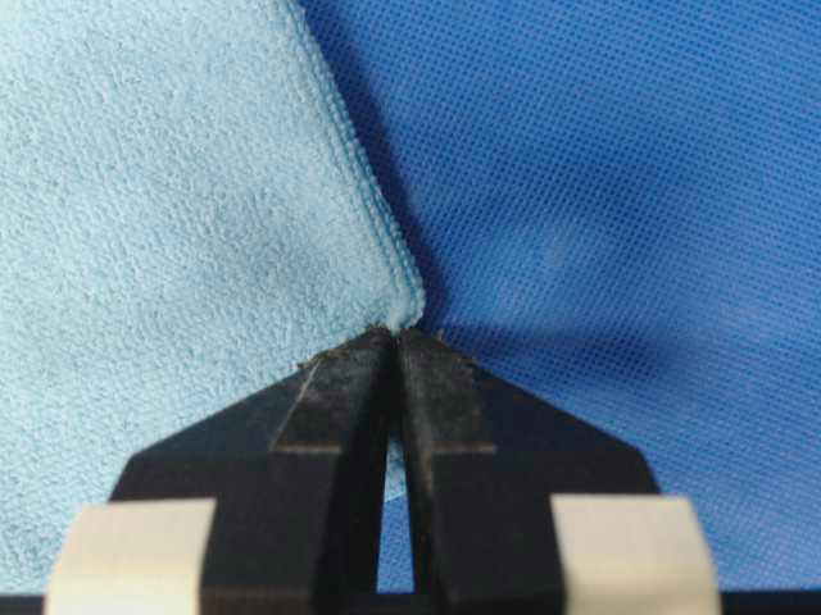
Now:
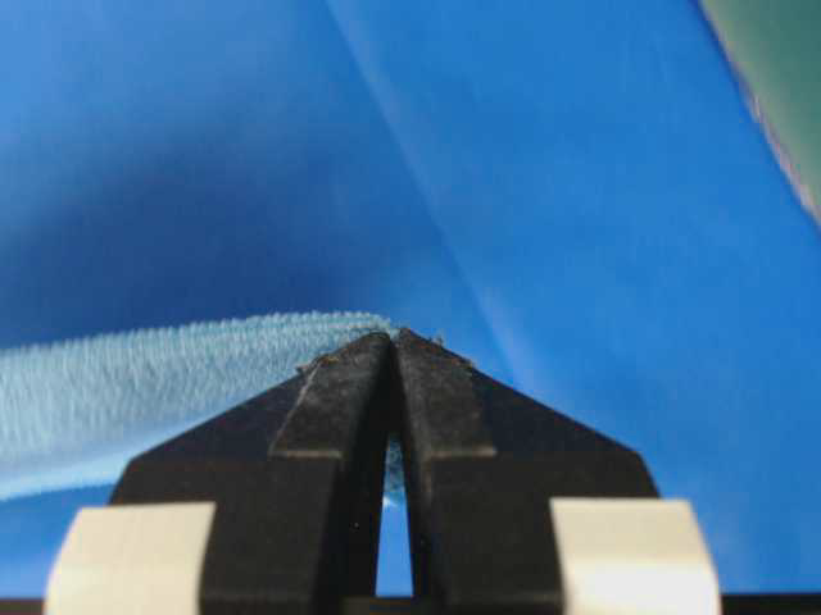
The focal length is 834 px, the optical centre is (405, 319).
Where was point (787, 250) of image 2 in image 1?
out of view
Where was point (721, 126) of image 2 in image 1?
out of view
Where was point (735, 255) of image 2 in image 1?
out of view
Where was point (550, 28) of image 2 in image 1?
out of view
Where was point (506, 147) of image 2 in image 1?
out of view
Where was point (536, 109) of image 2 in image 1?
out of view
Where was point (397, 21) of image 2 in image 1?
out of view
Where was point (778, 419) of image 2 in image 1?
out of view
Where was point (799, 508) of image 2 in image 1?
out of view
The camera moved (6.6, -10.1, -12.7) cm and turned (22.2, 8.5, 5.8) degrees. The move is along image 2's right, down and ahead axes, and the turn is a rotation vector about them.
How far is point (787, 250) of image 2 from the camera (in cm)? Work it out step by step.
Match in image 1: out of view, so can't triangulate
Depth: about 34.8 cm
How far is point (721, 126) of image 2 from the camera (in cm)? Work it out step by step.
Match in image 1: out of view, so can't triangulate
Depth: about 35.6 cm
